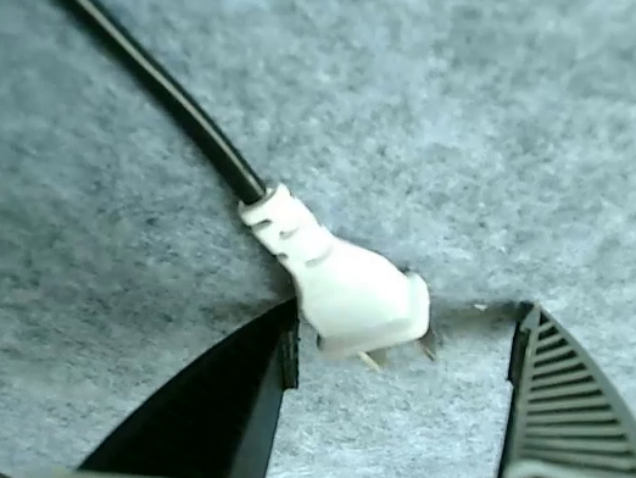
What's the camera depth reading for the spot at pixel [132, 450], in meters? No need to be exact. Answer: 0.08
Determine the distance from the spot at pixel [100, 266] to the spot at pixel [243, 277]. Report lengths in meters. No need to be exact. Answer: 0.03
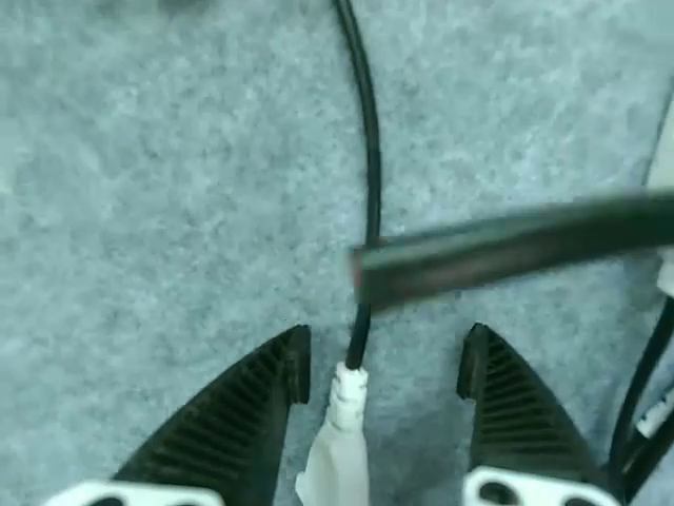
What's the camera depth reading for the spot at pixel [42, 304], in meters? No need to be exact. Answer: 0.13
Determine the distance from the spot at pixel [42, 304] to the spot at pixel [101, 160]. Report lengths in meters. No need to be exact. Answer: 0.04
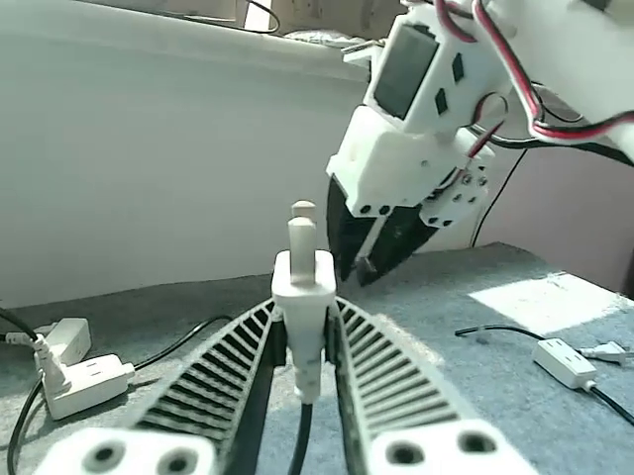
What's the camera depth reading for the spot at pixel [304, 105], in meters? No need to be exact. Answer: 0.49
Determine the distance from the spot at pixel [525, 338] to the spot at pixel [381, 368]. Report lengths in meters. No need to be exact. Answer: 0.42
